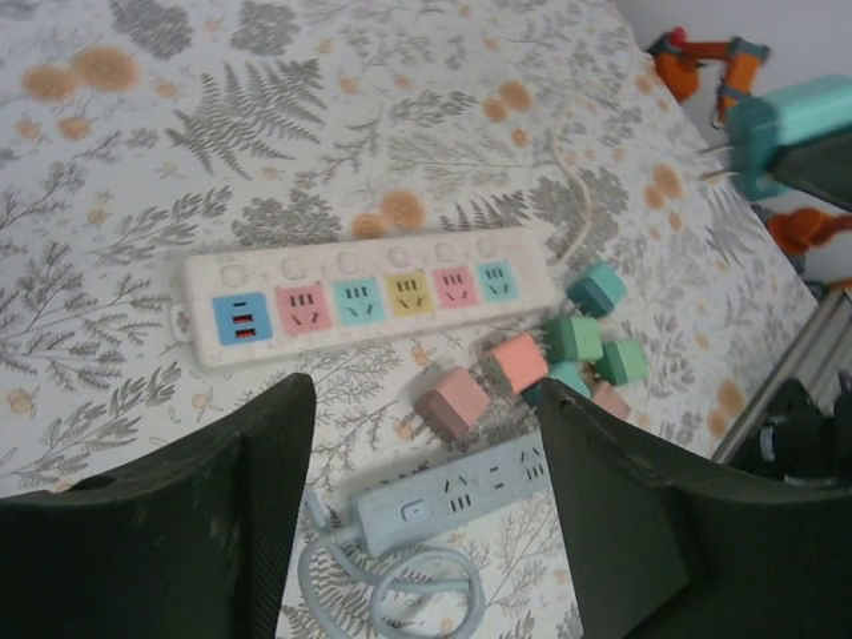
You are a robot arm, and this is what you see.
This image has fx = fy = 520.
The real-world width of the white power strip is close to 0.078 m.
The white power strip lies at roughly 0.395 m from the camera.
